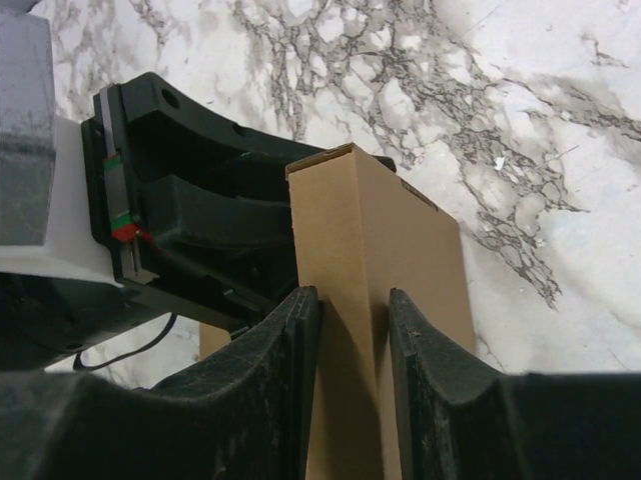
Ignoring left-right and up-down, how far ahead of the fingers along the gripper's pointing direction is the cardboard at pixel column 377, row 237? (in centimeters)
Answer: 1.9 centimeters
